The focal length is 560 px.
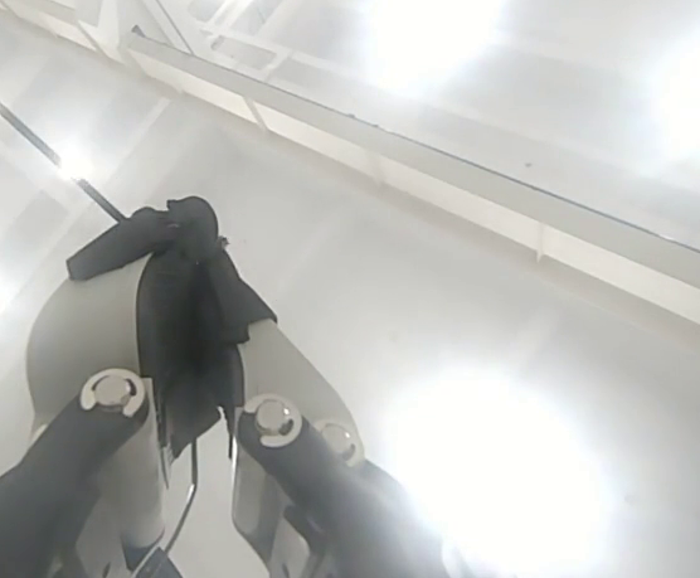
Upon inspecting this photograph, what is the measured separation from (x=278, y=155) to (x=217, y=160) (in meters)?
0.610

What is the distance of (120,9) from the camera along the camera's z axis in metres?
5.157

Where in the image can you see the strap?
(24, 132)

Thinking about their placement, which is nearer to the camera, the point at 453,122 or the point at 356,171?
the point at 453,122

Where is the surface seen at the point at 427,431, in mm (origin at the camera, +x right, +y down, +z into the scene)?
(475, 1031, 4413)

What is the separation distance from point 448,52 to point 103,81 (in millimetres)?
3352

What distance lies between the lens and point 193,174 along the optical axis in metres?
5.089

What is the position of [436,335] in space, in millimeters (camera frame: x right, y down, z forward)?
(551, 337, 4498)

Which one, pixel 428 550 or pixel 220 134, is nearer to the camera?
pixel 428 550

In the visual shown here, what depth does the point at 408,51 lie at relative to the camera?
446.6 centimetres

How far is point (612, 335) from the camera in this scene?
4321 mm

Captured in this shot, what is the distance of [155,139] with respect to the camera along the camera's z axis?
5165 mm

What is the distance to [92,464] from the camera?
0.077 metres

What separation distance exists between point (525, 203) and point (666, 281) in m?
0.891

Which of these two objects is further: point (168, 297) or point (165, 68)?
point (165, 68)

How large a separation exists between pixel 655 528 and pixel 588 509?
34.2 centimetres

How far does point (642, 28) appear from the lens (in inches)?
153.74

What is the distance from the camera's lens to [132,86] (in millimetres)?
5307
